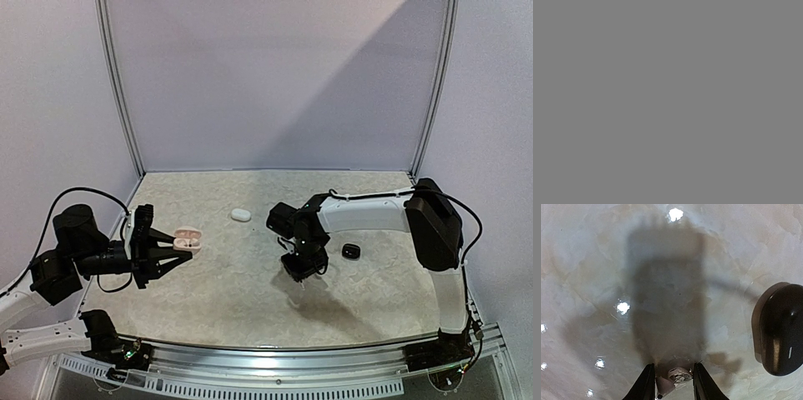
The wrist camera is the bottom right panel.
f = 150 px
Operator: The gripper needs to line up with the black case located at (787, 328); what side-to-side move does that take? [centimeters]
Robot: The left/right displacement of the black case located at (787, 328) relative to the tool tip is 5.7 centimeters to the right.
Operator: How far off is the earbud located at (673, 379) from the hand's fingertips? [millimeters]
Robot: Distance from the claw tips to the earbud located at (673, 379) is estimated at 7 millimeters.
